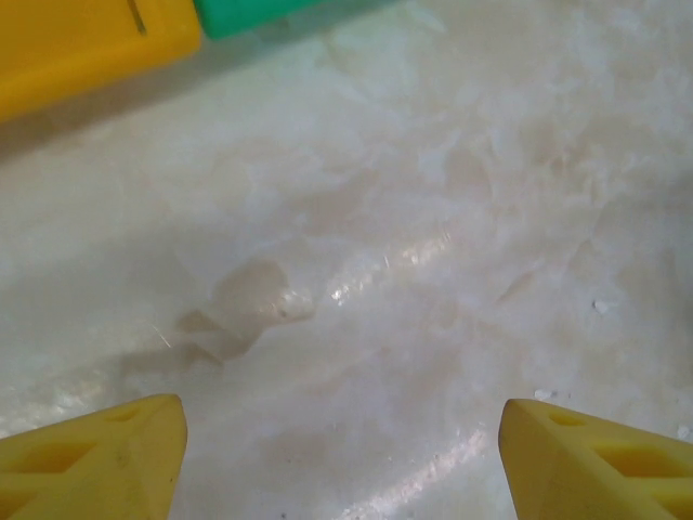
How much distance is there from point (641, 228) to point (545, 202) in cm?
5.8

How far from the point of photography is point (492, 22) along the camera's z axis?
19.2 centimetres

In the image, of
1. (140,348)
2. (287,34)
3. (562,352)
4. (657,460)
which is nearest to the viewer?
(657,460)

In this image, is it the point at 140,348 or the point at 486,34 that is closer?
the point at 140,348

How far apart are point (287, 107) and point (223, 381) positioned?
101 millimetres

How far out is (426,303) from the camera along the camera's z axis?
167 mm

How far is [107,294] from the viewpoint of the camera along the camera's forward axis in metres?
0.135

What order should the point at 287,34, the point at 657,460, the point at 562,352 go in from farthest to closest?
the point at 562,352, the point at 287,34, the point at 657,460

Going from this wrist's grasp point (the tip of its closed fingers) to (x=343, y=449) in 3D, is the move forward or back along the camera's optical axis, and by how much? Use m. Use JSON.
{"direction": "forward", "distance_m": 0.057}

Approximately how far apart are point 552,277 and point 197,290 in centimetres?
14.8

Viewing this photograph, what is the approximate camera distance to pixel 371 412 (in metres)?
0.156

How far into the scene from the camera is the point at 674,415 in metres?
0.198

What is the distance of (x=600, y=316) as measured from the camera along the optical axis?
19.2 centimetres

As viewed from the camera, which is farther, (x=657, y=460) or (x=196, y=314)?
(x=196, y=314)

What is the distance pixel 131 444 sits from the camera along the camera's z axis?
0.072 metres

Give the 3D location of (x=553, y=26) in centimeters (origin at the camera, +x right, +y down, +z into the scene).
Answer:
(10.4, -11.4, 20.3)

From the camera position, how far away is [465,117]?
0.597ft

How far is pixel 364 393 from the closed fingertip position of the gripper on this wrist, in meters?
0.064

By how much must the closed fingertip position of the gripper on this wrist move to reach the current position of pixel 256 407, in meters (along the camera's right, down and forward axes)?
(-0.029, 0.015, 0.050)

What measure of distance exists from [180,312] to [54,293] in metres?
0.037

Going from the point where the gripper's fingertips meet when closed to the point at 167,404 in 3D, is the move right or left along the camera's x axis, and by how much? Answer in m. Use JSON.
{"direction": "left", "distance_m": 0.036}

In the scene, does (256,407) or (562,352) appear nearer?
(256,407)

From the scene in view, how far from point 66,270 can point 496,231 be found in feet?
0.525

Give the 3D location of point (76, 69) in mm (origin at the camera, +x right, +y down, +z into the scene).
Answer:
(-68, -50, 108)

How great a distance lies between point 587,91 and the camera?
0.672ft

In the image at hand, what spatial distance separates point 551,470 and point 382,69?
153 mm

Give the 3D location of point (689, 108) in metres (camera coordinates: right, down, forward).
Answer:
(0.187, -0.083, 0.225)
